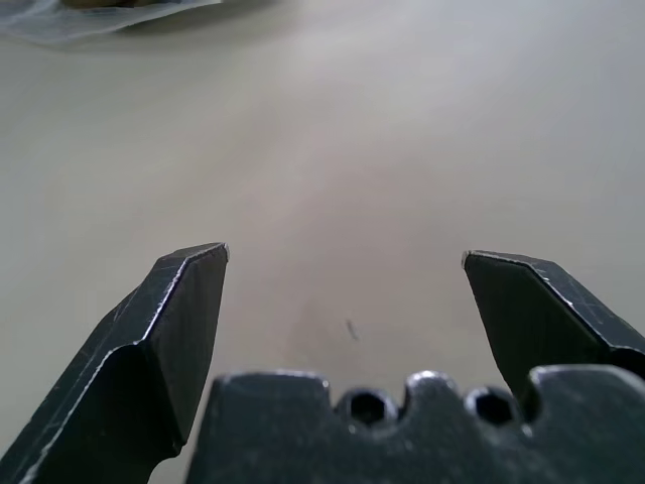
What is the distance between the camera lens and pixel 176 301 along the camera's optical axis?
67 millimetres

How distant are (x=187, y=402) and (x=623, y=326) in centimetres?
7.2

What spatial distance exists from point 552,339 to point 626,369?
0.037 ft

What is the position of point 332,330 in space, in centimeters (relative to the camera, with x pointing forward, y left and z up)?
(13.1, -0.5, -2.9)

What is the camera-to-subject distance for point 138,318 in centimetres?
6.1

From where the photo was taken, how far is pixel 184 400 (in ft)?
0.224

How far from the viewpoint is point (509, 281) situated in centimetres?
8.1

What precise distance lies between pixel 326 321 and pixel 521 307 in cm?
6.8

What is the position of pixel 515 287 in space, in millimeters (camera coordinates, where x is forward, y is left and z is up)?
(79, -39, -9)

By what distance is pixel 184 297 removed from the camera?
71 millimetres

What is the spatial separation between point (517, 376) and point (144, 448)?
0.070 m

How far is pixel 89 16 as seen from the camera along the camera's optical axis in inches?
9.90

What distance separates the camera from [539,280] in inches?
2.81

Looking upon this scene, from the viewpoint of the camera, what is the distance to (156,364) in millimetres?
59

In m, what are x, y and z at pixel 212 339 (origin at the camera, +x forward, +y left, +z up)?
(0.089, 0.024, -0.022)

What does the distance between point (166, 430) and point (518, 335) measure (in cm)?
6.7

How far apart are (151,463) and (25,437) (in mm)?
20

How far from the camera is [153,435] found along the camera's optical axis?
0.210ft
